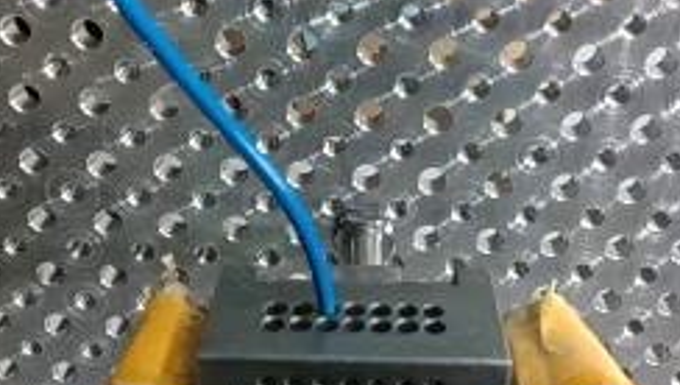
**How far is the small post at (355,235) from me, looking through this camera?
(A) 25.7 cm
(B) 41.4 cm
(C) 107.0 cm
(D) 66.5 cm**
A

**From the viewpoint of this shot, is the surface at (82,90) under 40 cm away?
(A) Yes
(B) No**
A

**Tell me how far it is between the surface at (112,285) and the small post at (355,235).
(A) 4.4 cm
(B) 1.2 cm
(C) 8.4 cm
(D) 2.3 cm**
C

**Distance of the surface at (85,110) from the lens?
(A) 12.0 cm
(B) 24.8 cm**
B

